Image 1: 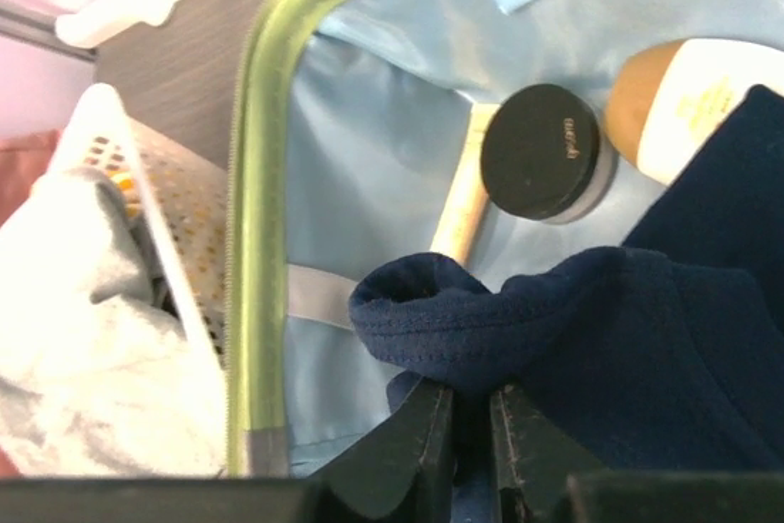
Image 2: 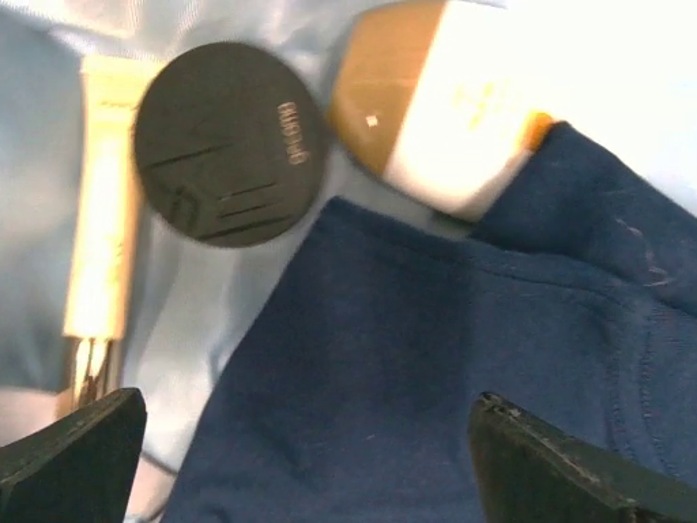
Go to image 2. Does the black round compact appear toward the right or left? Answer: Left
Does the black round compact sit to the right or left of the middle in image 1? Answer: Right
